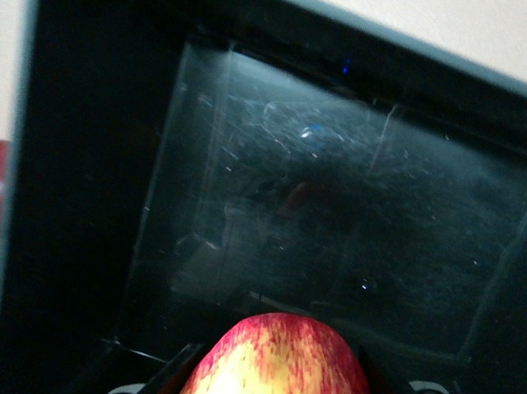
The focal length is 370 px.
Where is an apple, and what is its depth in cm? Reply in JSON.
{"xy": [282, 378], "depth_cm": 10.1}
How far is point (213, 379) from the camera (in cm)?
10.7
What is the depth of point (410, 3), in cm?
19.4
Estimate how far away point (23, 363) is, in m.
0.168
